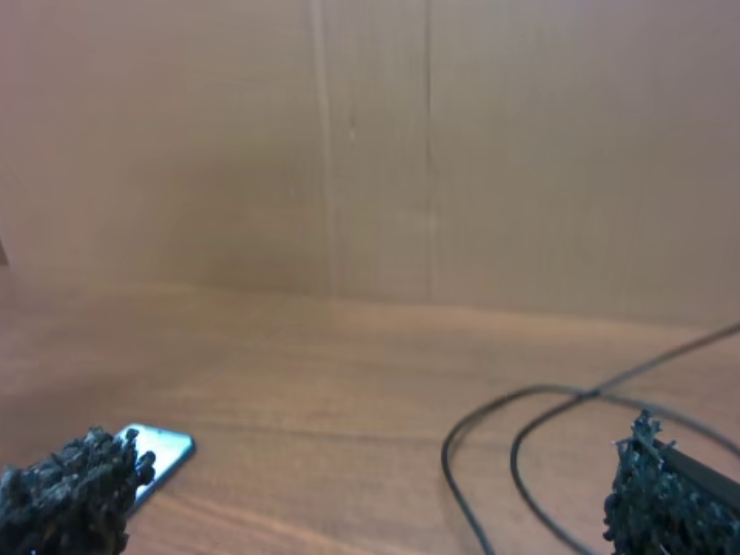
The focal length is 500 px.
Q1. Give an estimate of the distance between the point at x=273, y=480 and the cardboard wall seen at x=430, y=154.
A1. The estimated distance from the cardboard wall seen at x=430, y=154 to the point at x=273, y=480 is 40.9 centimeters.

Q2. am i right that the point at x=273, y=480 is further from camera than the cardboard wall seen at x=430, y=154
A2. Nope.

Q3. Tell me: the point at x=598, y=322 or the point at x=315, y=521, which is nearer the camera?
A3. Of the point at x=598, y=322 and the point at x=315, y=521, the one in front from the camera's view is the point at x=315, y=521.

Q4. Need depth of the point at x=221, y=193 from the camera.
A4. The point at x=221, y=193 has a depth from the camera of 73.8 centimeters.

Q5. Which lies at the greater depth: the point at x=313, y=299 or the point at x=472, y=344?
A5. Depth comparison of the point at x=313, y=299 and the point at x=472, y=344: the farther is the point at x=313, y=299.

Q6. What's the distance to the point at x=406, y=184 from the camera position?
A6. The depth of the point at x=406, y=184 is 63.6 centimeters.

